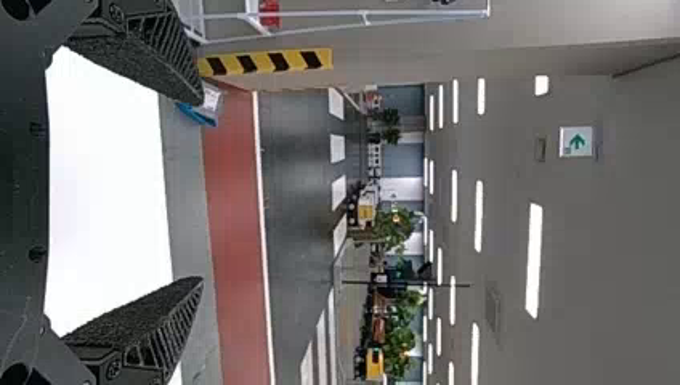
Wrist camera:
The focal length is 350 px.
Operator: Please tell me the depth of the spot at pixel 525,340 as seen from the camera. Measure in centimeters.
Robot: 413.6
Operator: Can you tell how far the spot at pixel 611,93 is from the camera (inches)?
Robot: 97.8
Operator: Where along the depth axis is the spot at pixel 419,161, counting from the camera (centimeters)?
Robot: 1336.6
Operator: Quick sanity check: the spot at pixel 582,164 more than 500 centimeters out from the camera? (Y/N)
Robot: N
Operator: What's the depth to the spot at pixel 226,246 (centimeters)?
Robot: 250.7
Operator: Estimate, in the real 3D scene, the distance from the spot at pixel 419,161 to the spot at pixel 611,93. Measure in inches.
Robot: 430.9
